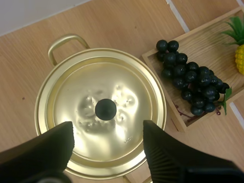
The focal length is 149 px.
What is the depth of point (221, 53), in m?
0.315
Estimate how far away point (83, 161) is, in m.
0.188
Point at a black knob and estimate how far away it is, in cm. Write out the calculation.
Position in the image: (105, 109)
Endpoints: (94, 109), (116, 109)
Span in pixels = 116 - 94 = 22 px
Physical span: about 2.5 cm
Depth = focal length * physical span / span in pixels = 149 * 2.5 / 22 = 16.9 cm
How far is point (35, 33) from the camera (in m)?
0.265
